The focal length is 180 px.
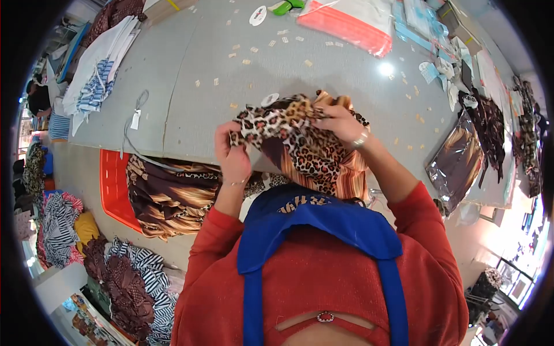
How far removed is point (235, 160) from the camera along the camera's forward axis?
11.89 inches

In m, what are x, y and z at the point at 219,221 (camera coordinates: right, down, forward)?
(-0.126, 0.089, 0.329)

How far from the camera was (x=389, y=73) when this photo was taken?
1.425 ft

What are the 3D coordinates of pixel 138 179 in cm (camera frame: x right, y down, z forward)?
(-57.4, 1.4, 53.3)

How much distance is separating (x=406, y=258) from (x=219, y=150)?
32.4 centimetres

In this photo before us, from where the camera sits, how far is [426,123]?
451mm

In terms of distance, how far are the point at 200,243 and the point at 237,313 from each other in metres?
0.215

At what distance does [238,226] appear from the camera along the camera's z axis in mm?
337

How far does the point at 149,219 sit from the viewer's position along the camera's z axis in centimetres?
61.6

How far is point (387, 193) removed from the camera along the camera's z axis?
32.2 cm

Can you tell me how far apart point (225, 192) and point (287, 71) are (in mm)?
378

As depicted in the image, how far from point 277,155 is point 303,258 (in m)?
0.210

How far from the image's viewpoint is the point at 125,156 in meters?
0.631

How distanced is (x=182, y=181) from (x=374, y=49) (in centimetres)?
80.6

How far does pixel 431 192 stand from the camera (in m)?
0.482

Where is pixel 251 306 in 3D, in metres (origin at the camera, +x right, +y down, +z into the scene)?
(-0.033, 0.136, 0.148)

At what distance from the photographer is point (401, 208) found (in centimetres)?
30.3
